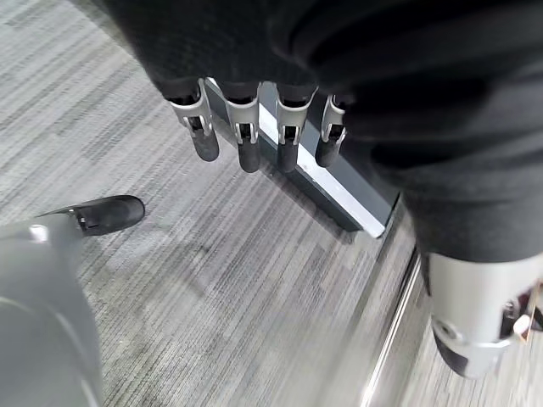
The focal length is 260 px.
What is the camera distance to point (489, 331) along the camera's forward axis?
0.229 feet

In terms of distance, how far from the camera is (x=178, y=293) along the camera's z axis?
52.4cm

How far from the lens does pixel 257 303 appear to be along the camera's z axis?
0.59m

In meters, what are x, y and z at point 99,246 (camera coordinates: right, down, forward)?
(-0.318, 0.048, 0.476)

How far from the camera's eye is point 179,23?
62 millimetres

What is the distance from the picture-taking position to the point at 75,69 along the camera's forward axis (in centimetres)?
48.1

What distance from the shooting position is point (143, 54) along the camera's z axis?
73 millimetres

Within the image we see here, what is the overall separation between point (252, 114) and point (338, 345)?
25.81 inches

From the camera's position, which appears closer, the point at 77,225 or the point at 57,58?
the point at 77,225

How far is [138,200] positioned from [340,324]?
54.2 cm

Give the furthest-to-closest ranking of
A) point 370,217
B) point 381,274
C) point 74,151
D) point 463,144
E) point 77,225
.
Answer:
point 381,274
point 370,217
point 74,151
point 77,225
point 463,144

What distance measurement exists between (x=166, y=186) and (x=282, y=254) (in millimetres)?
289

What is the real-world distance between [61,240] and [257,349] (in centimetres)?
41.7

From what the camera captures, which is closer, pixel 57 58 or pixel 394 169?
pixel 394 169

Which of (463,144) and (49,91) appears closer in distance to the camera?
(463,144)

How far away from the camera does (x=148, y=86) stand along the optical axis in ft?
1.74

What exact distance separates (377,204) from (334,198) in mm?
112

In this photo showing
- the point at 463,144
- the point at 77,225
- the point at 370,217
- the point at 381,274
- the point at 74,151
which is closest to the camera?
the point at 463,144

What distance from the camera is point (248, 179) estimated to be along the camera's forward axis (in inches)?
23.80

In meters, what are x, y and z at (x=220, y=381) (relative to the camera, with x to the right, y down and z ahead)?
(-0.117, 0.330, 0.541)

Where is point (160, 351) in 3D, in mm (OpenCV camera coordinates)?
(-221, 250, 504)

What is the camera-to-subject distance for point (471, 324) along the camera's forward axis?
71mm

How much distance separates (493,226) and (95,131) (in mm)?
595
